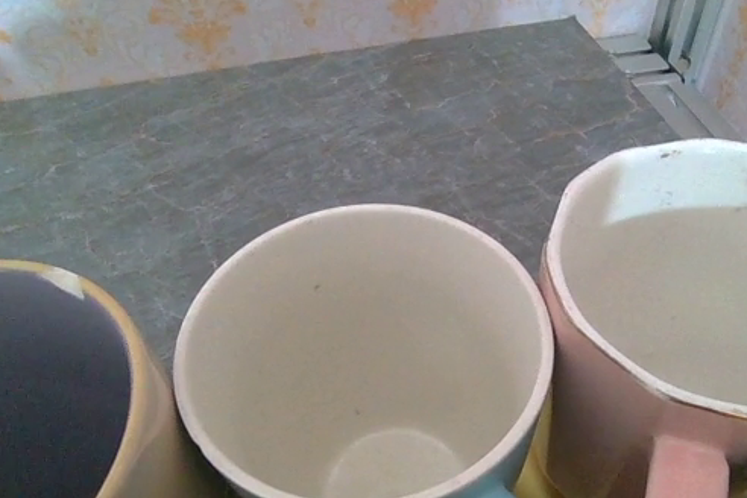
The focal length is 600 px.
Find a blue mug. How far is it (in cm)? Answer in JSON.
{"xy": [363, 356], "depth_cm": 18.9}
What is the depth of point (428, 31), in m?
0.428
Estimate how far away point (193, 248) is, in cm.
30.0
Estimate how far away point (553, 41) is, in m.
0.424
